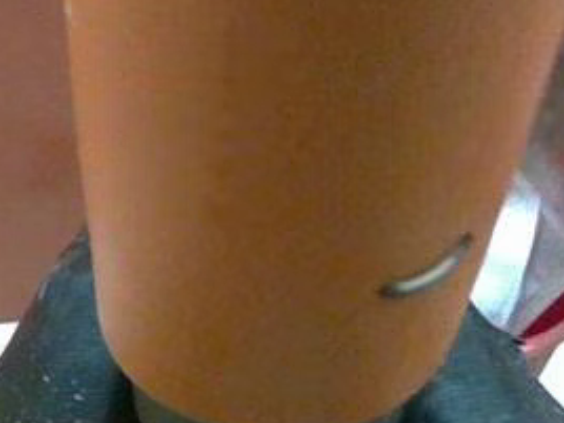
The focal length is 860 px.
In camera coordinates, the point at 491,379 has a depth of 6.9 cm.
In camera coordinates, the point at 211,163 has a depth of 5.5 cm.
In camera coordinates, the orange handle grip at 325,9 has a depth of 4.8 cm.
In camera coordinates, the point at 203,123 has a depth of 5.4 cm.
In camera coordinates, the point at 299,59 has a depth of 5.0 cm.
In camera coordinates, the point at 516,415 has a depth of 6.6 cm.
